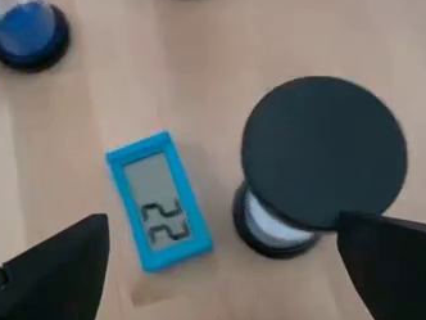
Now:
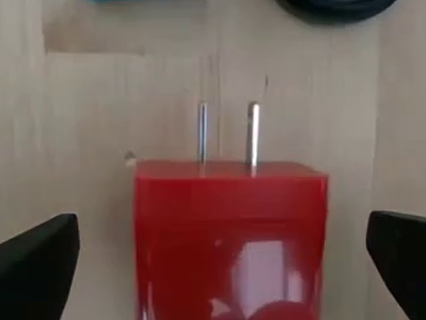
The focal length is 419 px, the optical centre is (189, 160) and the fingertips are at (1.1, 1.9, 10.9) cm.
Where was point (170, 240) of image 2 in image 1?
out of view
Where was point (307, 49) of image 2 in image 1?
[278, 273]
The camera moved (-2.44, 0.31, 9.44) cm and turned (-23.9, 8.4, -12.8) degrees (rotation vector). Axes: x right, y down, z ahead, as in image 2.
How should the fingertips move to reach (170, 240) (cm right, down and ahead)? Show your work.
Same point in image 1: out of view, so can't triangulate
Estimated depth ≈ 9.3 cm
Right of the camera = (x - centre x) * depth / focal length = (170 - 189) * 9.3 / 419 = -0.4 cm
Down from the camera = (y - centre y) * depth / focal length = (240 - 160) * 9.3 / 419 = 1.8 cm
Offset = (right, down, depth) - fingertips = (-0.4, 1.8, 9.3) - (1.1, 1.9, 10.9) = (-1.5, -0.1, -1.6) cm
Between the fingers? yes
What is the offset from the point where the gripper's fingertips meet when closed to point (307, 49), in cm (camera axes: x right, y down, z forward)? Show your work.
Same point in image 1: (278, 273)
Lens distortion: small
Corrected for the turn = (278, 273) rotated by (23.9, -8.4, 12.8) degrees = (207, 105)
Shift in x = 207 - 307 = -100 px
Pixels from centre = 207 - 189 = 18 px
Depth = (focal length * move right - pixels from centre * move ahead) / shift = (419 * (-2.44) - 18 * 9.44) / (-100) = (-1022.36 - 169.92) / (-100) = -1192.28 / (-100) = 11.9 cm
Right of the camera = (x - centre x) * depth / focal length = (307 - 189) * 11.9 / 419 = 3.4 cm
Down from the camera = (y - centre y) * depth / focal length = (49 - 160) * 11.9 / 419 = -3.2 cm
Offset = (right, down, depth) - fingertips = (3.4, -3.2, 11.9) - (1.1, 1.9, 10.9) = (2.3, -5.1, 1.0) cm
Between the fingers? no
